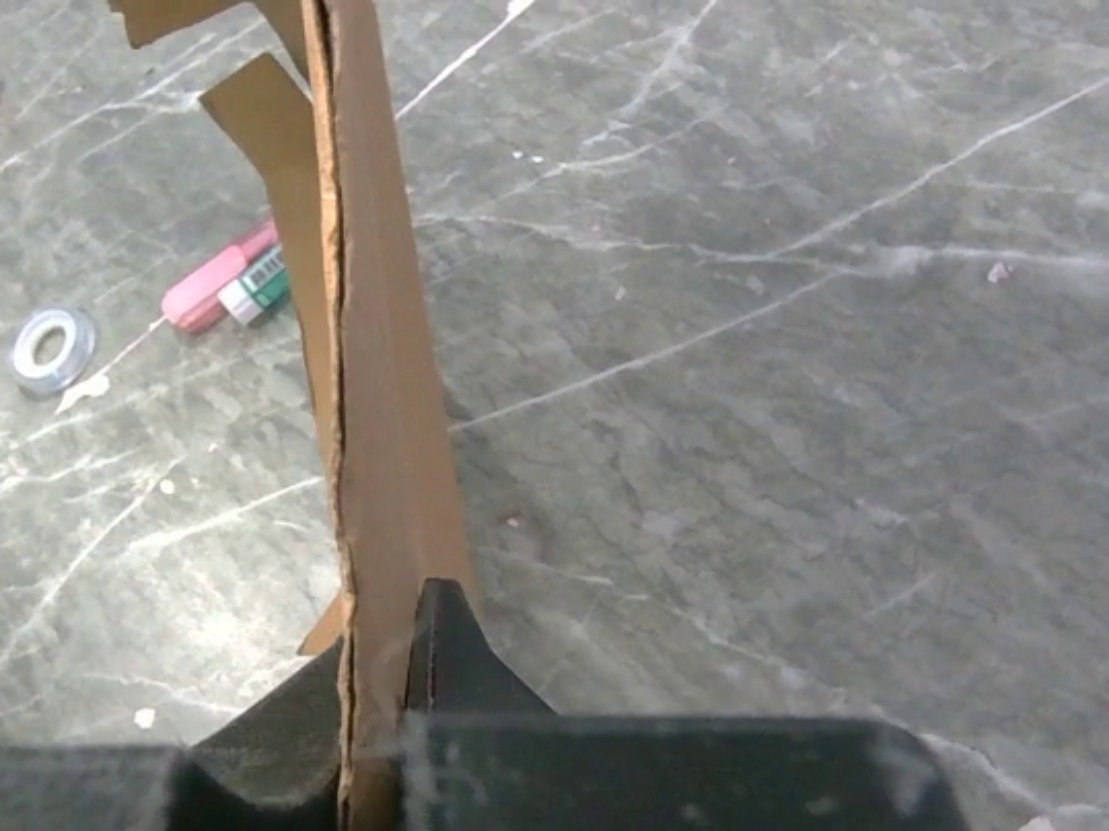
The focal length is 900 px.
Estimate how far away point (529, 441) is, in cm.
37.0
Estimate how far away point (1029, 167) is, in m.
0.338
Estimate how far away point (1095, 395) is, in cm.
30.5
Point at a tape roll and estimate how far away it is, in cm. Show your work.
Position in the image: (50, 375)
Edges: (19, 383), (85, 316)
Span in pixels = sqrt((85 - 19)^2 + (383 - 316)^2) = 94 px
Actual span ≈ 4.9 cm
Depth = focal length * actual span / span in pixels = 900 * 4.9 / 94 = 46.9 cm
